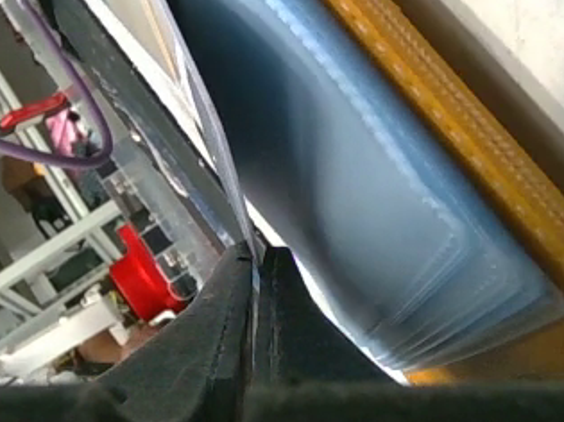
Checking: how far is the point at (276, 365) from my camera right now (centimetres)? Tell me briefly.
Answer:
Approximately 8.3 cm.
What's the distance to the point at (110, 294) from the camera position (centimetres)? Tell me briefly.
Answer:
It's about 115.9 cm away.
ok so the point at (303, 342) and the point at (489, 188), which one is further away from the camera in this shot
Tell me briefly.
Answer:
The point at (303, 342).
